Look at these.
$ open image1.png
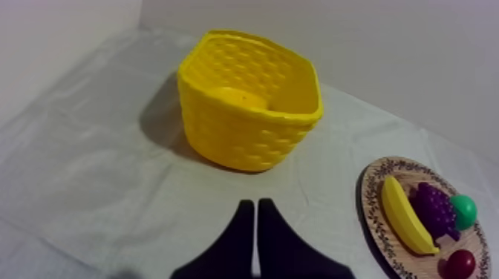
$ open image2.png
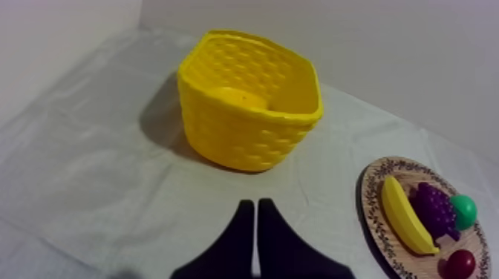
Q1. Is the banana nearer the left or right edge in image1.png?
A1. Right

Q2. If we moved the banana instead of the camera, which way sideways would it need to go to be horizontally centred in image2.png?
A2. Left

